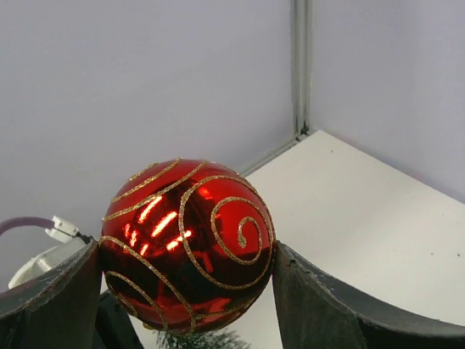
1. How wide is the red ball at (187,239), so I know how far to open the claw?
6.8 centimeters.
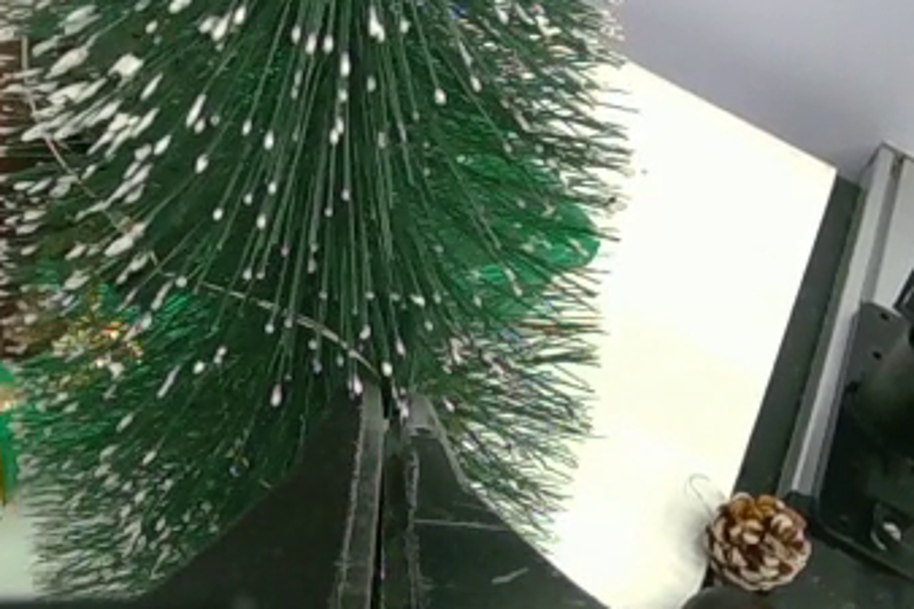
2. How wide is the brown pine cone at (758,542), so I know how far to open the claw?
4.4 centimeters.
